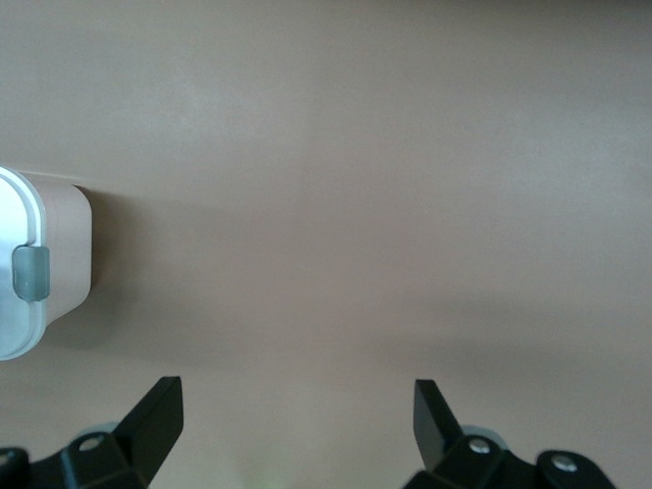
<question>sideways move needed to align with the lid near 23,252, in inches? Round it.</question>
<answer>Left: 13in</answer>
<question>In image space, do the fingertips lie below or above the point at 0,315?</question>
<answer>Below</answer>
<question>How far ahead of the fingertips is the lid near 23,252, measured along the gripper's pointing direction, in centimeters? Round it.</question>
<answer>29cm</answer>
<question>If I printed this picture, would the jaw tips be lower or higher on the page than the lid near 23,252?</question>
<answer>Lower</answer>
